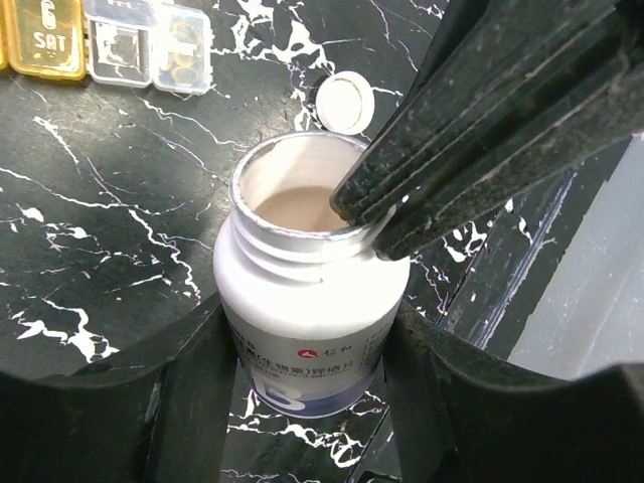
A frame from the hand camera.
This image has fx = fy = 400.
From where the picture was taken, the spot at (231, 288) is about 3.6 inches away.
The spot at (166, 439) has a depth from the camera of 2.9 inches.
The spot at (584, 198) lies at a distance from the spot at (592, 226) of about 1.7 inches.
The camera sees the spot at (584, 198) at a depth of 16.9 inches.
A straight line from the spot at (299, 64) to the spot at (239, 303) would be 8.0 inches long.
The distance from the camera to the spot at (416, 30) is 11.2 inches.
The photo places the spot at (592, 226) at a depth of 17.7 inches.
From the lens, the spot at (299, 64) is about 9.8 inches away.
